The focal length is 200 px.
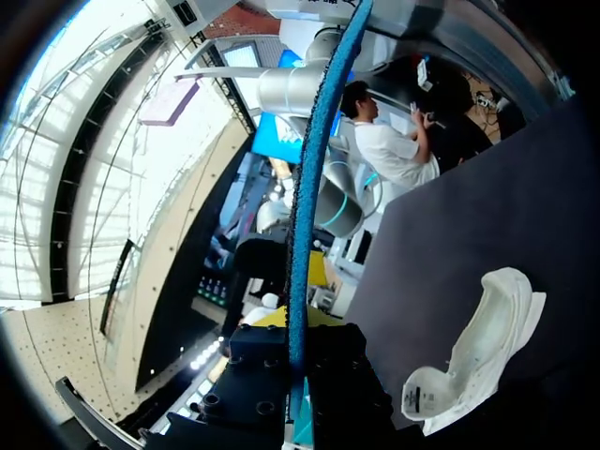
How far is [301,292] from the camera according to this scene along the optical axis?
0.225ft

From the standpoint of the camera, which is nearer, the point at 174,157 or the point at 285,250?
the point at 285,250

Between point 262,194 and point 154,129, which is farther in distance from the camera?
point 262,194

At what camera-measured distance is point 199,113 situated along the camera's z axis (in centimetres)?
399.3

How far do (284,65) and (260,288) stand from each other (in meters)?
5.72

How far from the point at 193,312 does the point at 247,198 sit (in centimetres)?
421.8

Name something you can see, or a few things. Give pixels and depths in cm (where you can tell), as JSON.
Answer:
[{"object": "shoe", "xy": [478, 348]}, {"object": "insole", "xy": [308, 187], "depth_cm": 6.2}]

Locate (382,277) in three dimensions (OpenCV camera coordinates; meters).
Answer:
(0.341, 0.195, 0.730)

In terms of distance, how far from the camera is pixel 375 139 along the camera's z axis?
91.2cm

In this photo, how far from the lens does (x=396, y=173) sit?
0.97 meters

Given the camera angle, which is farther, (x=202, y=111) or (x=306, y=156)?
(x=202, y=111)

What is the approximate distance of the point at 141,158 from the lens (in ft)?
11.14

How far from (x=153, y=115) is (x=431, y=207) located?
2569 mm

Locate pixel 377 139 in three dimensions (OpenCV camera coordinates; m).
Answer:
(0.414, -0.472, 0.903)

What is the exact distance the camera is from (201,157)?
4941mm

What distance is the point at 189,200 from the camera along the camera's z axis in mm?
4982

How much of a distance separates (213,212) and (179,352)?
4745 mm

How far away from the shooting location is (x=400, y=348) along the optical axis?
40.2 centimetres
